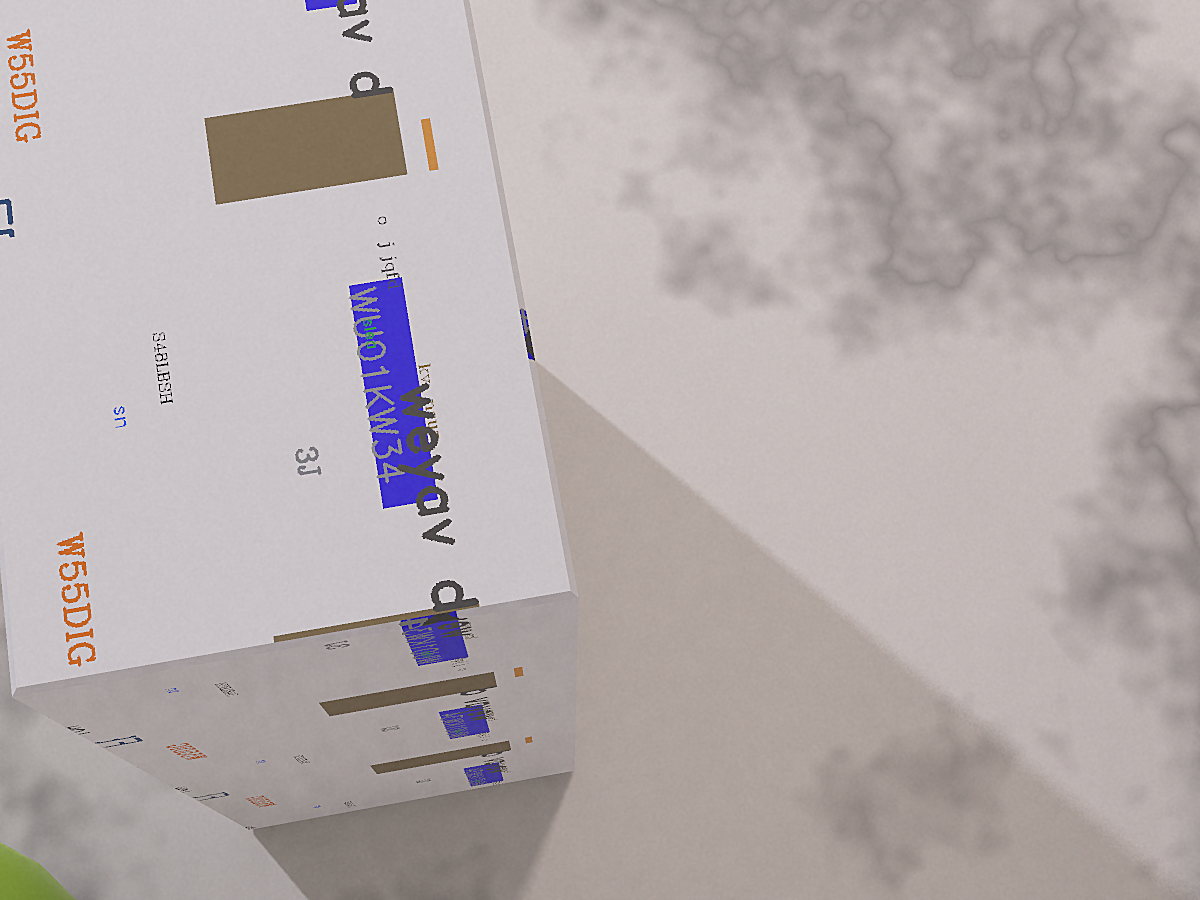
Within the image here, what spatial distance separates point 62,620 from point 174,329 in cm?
3.7

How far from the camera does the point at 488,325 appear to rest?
0.219 metres

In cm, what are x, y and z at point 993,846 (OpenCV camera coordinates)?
(7.7, 7.8, 36.1)

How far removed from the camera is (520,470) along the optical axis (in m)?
0.214

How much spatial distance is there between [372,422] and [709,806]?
172mm

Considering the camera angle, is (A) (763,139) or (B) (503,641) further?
(A) (763,139)

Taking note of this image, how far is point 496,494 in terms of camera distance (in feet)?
0.699

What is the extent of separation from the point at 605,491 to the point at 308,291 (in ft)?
0.549

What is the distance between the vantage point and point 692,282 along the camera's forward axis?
1.296 feet

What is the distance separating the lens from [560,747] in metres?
0.328

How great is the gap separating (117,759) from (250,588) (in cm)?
17.0

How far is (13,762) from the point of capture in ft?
1.191

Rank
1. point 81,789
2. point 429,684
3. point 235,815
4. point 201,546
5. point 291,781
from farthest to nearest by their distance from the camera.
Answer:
point 81,789 → point 235,815 → point 291,781 → point 429,684 → point 201,546

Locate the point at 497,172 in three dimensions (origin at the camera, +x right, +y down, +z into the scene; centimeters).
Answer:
(-1.3, -3.4, 22.5)

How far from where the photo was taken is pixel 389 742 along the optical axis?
11.28 inches

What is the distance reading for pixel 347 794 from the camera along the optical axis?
33.6cm

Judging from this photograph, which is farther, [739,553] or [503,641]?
[739,553]
